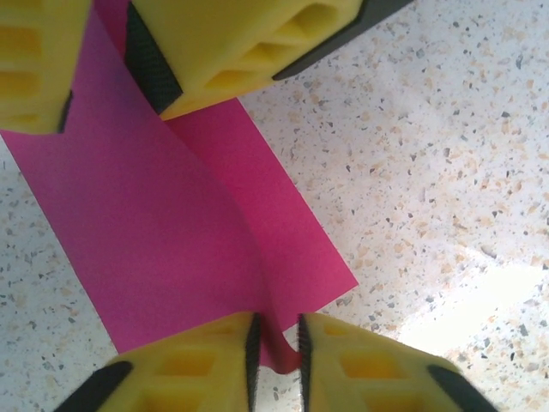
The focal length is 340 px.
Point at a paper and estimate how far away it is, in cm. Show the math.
Pixel: (170, 257)
Edges: (74, 268), (264, 143)
Size in the image = sqrt((264 - 74)**2 + (268 - 143)**2) = 227 px
Physical size ~ 9.4 cm
Depth = focal length * physical size / size in the image = 340 * 9.4 / 227 = 14.1 cm
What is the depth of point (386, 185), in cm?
12.8
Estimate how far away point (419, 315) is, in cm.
12.4
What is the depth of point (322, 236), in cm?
12.9
